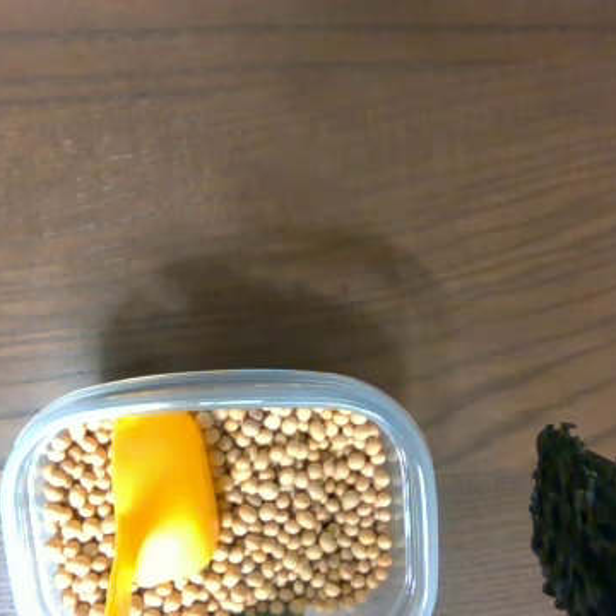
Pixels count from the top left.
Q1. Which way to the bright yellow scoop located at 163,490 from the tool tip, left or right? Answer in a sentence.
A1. Relative to the gripper, the bright yellow scoop located at 163,490 is on the left.

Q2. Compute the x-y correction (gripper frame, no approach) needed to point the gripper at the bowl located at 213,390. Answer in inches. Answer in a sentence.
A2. In the gripper's own frame, pointing the fingers straight at the bowl located at 213,390 calls for a shift of 0.4 inches to the left and 1.6 inches down.

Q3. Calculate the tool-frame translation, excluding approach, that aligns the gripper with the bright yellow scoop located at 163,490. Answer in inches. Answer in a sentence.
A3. The sideways and vertical offset from the gripper's axis to the bright yellow scoop located at 163,490 is 1.0 inches to the left and 2.7 inches down.

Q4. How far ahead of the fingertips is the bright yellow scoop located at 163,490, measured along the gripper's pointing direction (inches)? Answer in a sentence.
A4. The approach-axis offset between the TCP and the bright yellow scoop located at 163,490 is 3.1 inches.

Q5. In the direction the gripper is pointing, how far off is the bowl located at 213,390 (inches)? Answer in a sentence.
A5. The along-axis distance from the fingertips to the bowl located at 213,390 works out to 3.9 inches.

